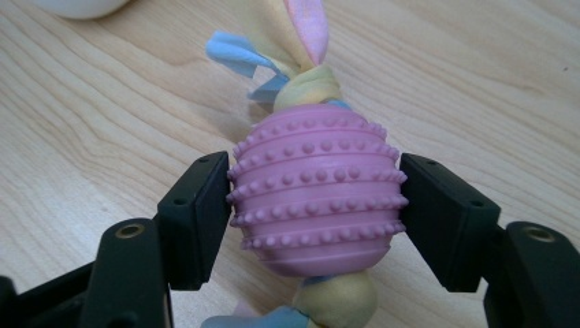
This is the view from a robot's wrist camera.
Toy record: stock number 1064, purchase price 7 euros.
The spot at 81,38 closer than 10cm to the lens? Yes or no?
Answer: no
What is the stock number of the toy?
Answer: The toy's stock number is 1064.
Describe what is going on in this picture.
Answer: A gripper has its two fingers on either side of a round, studded toy above a light wood-grain surface. Strips of pastel fabric are knotted at both ends of the toy. Part of a white object shows at the top left corner.
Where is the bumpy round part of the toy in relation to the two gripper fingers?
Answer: It is between the two gripper fingers.
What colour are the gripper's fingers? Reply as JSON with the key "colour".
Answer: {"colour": "black"}
